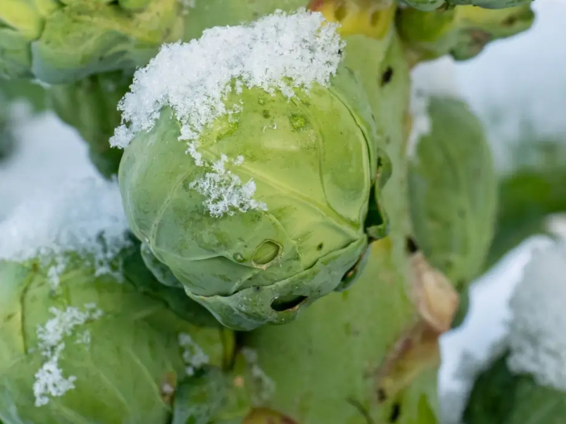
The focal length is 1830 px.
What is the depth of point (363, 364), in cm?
27.9
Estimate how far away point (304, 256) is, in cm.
24.4
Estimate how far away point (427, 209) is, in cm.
31.2
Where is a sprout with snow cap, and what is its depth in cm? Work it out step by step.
Location: (252, 165)
Edge pixels: (243, 25), (260, 325)
Size in the image = √((260 − 243)² + (325 − 25)²) = 300 px
Physical size ≈ 4.0 cm
Depth = focal length × physical size ÷ size in the image = 1830 × 4.0 ÷ 300 = 24.4 cm
